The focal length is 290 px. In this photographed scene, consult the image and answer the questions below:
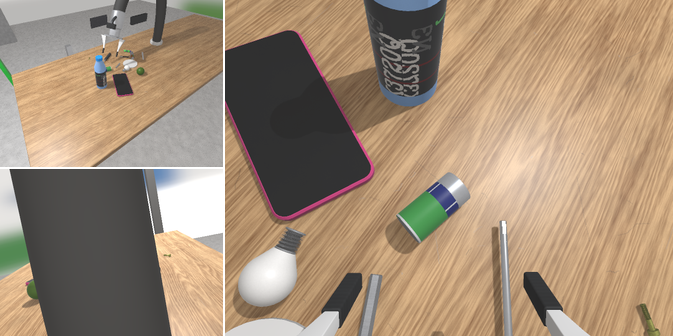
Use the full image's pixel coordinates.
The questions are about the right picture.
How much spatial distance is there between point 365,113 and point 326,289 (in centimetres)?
13.8

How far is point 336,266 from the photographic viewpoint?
202 millimetres

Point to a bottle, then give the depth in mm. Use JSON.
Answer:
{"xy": [406, 46], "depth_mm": 185}

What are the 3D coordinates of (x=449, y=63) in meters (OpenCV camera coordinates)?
(0.000, -0.099, 0.272)

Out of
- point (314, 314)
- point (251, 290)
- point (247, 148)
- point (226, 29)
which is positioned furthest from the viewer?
point (226, 29)

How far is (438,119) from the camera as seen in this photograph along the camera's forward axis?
25.1 centimetres

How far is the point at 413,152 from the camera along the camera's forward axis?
23.8 cm

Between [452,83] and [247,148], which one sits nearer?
[247,148]

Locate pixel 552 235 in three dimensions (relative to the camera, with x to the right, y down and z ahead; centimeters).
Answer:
(8.1, 5.4, 22.7)

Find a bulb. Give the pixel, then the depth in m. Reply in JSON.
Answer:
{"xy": [271, 272], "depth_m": 0.170}

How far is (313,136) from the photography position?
0.735ft

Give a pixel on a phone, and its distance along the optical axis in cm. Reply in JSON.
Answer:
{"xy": [291, 125], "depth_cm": 22.5}

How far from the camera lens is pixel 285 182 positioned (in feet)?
0.689

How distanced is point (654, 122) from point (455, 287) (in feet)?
0.792

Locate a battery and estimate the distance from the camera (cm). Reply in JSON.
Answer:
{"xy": [433, 207], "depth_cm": 19.8}

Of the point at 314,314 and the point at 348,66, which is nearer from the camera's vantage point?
the point at 314,314

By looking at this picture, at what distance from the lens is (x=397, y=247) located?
0.211m

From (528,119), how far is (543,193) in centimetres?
6.9

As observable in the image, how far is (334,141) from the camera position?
225mm

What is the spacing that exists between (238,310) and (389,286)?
0.096 metres

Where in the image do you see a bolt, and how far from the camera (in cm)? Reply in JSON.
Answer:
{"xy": [649, 322], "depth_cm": 20.8}

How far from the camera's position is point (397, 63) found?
20.1 cm
